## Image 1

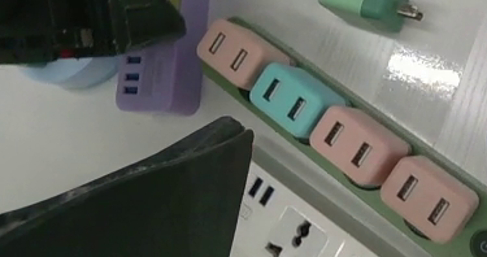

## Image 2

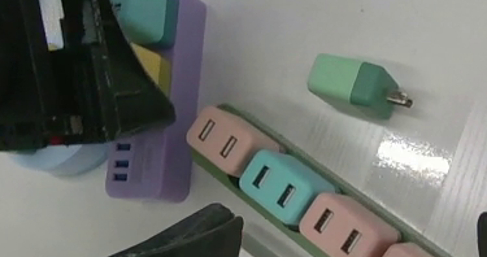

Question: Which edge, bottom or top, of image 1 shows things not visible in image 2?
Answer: bottom

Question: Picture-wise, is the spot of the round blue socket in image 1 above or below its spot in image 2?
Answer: above

